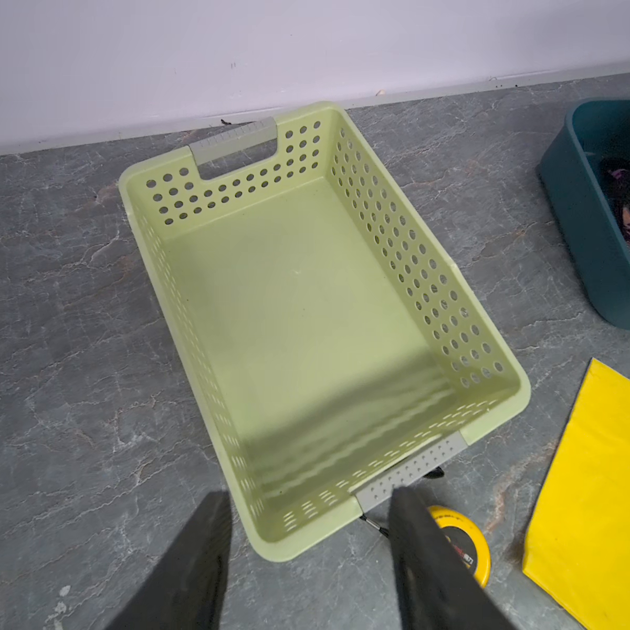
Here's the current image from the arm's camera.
What is the Euclidean distance from the gripper fingertips to the yellow tape measure? Report lengths in mm. No need to be exact. Answer in a sentence.
=> I'd put it at 229 mm.
Left or right: which way must the jaws travel to line up with the green basket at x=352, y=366? Answer in a sentence.
=> For the green basket, it's right.
how far do the fingers have to go forward to get to the green basket
Report lengths in mm. No need to be exact. Tell me briefly.
=> Around 208 mm to go.
